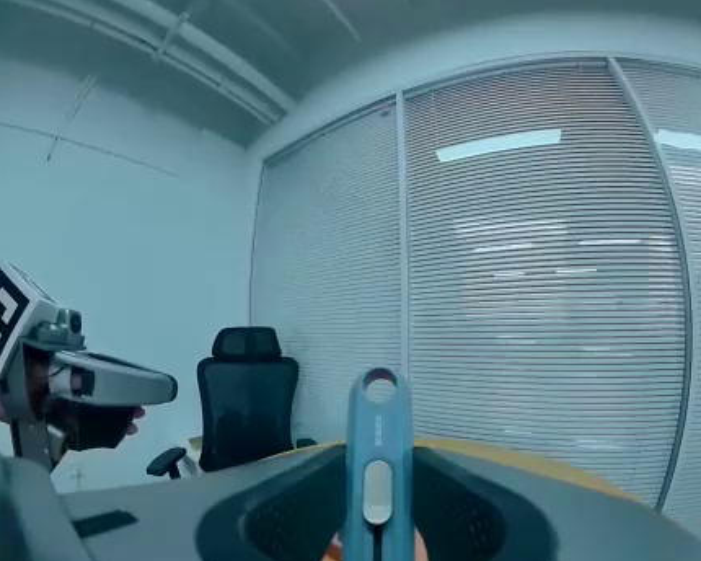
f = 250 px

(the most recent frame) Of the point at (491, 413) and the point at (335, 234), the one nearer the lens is the point at (491, 413).
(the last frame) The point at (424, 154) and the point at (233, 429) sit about 61.9 inches from each other.
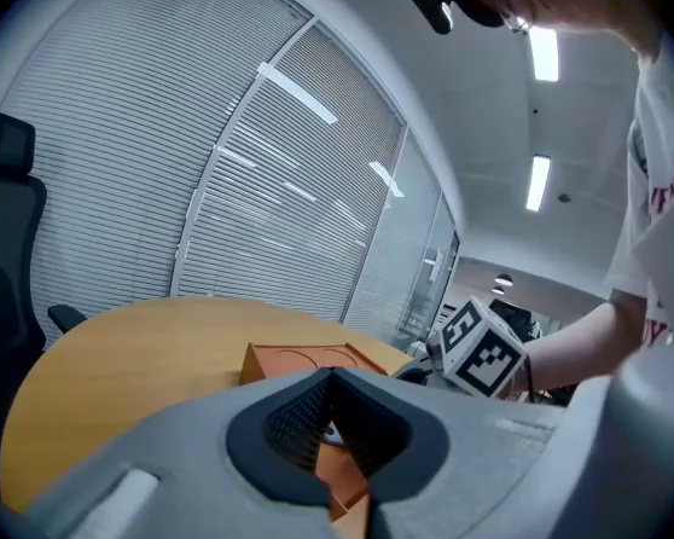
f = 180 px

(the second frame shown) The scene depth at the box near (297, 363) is 11.4 inches.
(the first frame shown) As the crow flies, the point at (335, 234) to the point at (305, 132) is 32.4 inches.
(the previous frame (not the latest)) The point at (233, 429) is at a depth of 39.7 inches.
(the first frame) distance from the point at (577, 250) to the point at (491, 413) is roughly 26.4 inches
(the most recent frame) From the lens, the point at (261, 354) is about 10.7 inches away.
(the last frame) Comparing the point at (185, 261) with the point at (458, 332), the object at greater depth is the point at (185, 261).
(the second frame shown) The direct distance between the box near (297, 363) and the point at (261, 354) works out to 2.5 inches.
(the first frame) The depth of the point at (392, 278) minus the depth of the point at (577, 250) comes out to 16.1 inches.
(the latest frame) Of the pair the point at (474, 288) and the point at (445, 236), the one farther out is the point at (474, 288).
